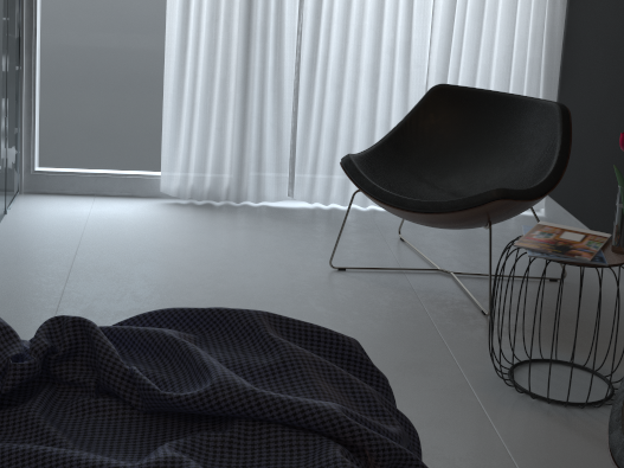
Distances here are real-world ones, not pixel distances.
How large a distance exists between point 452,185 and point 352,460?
2722 mm

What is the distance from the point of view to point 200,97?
15.8 feet

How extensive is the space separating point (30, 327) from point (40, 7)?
6.16ft

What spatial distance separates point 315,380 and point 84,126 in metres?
3.33

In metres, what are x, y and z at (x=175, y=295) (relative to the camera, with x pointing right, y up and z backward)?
(-0.49, -0.22, -3.78)

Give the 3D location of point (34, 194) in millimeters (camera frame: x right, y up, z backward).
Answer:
(-1304, 181, -4868)

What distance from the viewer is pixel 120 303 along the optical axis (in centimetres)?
366

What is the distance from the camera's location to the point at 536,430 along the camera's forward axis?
3.02m

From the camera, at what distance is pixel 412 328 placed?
12.0ft

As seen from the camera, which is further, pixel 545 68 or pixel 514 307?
pixel 545 68

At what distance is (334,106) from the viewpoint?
4.84 m

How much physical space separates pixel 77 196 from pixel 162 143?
0.49 meters

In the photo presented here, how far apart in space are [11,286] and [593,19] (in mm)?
2671

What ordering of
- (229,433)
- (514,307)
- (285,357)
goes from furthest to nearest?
1. (514,307)
2. (285,357)
3. (229,433)

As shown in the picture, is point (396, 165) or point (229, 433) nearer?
point (229, 433)

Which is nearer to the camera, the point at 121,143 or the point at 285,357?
the point at 285,357

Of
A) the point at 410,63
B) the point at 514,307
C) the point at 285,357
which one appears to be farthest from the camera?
the point at 410,63

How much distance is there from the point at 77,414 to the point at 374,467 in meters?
0.50

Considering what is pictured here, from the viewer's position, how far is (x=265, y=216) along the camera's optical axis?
15.7ft

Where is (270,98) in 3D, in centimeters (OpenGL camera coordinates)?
(-19, 62, -482)

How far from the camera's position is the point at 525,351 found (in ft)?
11.4

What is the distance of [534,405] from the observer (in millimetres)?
3165

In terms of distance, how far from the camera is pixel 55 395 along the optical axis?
1821 mm
